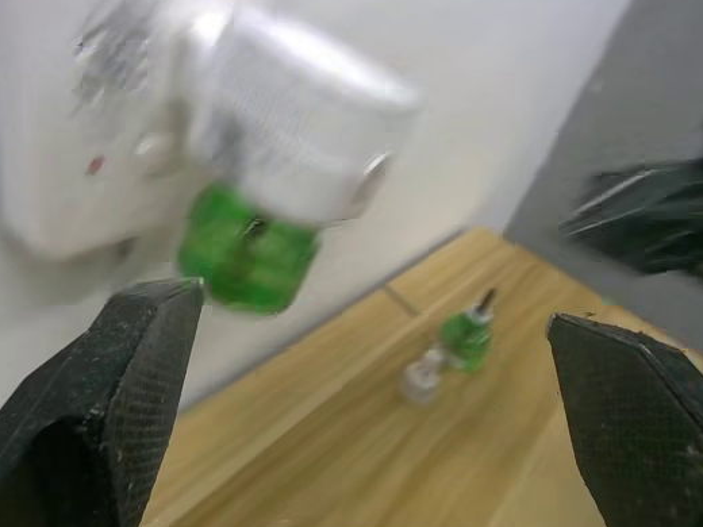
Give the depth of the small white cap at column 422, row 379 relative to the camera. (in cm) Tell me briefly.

Around 40.9 cm.

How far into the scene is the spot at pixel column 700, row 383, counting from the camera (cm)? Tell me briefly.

It's 7.4 cm away.

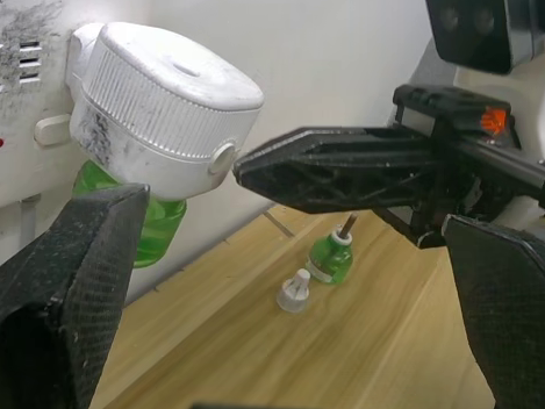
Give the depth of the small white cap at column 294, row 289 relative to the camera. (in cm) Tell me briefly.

Around 42.2 cm.

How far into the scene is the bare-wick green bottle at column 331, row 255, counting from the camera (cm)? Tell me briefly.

It's 46.9 cm away.

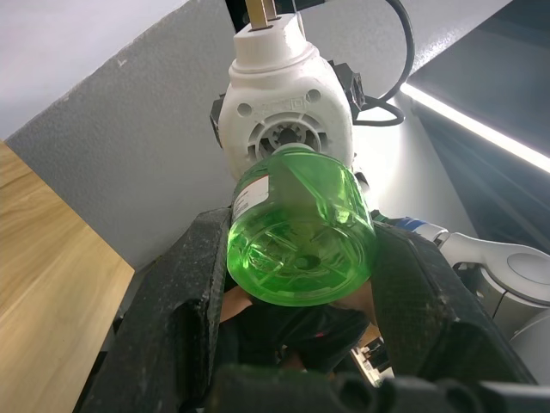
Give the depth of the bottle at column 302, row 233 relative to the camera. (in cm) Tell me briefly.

Around 8.7 cm.

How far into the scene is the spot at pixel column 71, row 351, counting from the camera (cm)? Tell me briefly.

It's 34.5 cm away.

